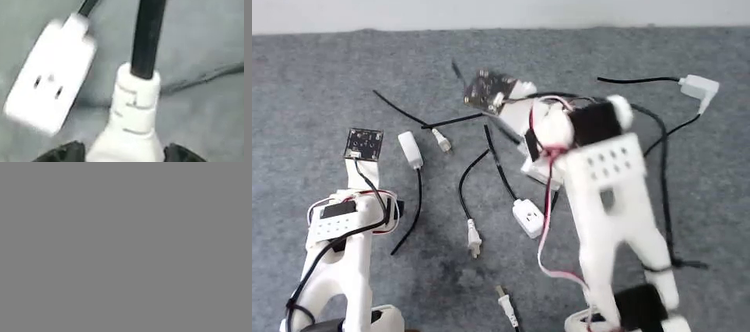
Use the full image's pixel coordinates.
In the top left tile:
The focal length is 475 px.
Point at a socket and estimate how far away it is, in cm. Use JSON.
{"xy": [51, 76], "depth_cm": 23.6}
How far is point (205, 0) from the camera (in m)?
0.269
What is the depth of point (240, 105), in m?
0.289
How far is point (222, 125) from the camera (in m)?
0.289
